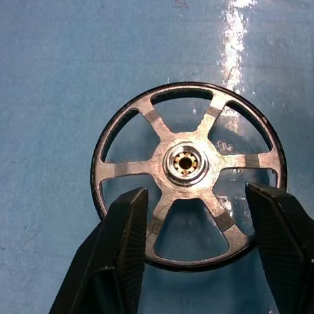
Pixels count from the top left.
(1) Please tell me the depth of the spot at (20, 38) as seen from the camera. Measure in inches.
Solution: 8.2 in
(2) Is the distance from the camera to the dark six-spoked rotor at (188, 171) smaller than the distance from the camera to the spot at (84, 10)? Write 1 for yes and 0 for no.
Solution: 1
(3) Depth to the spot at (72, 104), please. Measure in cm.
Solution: 17.5 cm
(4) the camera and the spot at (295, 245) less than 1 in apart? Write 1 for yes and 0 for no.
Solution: 0
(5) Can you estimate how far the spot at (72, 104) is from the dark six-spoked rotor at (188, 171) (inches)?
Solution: 4.1 in
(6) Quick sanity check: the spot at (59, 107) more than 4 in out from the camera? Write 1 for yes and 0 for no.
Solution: 1
